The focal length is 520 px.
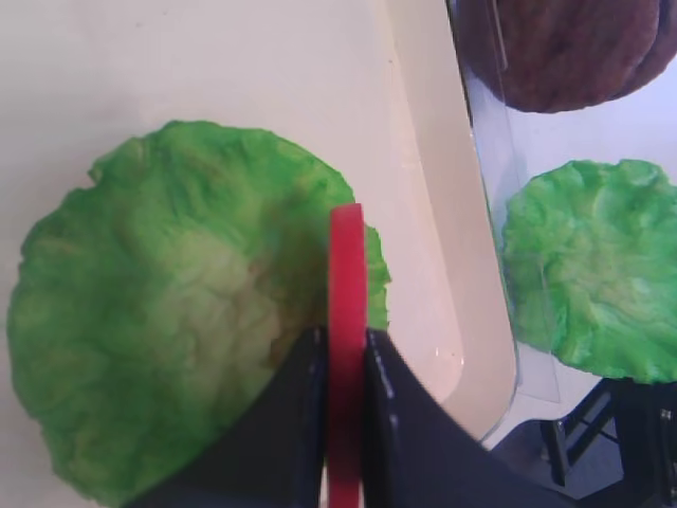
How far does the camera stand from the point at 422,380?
242 mm

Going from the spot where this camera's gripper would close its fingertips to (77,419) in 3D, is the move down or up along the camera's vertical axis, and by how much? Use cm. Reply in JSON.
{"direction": "down", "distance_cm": 2.0}

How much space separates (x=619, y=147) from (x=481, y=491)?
35.7 centimetres

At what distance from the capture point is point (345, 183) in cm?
17.8

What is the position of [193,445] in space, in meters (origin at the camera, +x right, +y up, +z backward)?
(-0.042, -0.062, -0.150)

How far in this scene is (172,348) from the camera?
0.478ft

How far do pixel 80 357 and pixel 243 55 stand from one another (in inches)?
4.25

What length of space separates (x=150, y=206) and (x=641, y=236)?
0.21m

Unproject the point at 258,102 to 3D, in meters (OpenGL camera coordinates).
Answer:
(-0.029, 0.045, -0.182)

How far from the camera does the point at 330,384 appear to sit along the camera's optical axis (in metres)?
0.10

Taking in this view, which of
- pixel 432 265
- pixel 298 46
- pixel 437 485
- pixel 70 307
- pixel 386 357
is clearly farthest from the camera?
pixel 432 265

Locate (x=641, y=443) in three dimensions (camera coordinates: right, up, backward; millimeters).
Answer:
(222, -157, -384)

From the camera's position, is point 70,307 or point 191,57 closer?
point 70,307

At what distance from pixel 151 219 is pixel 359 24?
121mm

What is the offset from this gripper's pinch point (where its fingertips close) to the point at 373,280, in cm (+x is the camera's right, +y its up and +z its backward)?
(1.1, 1.0, -6.6)

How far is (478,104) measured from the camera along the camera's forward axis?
0.829 feet

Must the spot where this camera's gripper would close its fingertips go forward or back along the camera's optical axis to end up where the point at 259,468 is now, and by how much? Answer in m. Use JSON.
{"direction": "back", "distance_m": 0.056}

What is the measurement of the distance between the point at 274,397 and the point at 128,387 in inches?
2.81

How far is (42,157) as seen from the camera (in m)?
0.14

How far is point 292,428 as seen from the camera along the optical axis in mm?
76

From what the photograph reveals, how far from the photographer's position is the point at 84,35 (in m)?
0.15

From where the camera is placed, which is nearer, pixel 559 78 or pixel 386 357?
pixel 386 357

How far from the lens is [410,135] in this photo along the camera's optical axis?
0.23 meters

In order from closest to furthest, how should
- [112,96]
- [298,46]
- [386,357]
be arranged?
[386,357] < [112,96] < [298,46]

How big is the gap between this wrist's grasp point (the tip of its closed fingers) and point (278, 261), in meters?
0.05

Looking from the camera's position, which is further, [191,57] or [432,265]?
[432,265]

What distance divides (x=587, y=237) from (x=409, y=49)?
126 mm
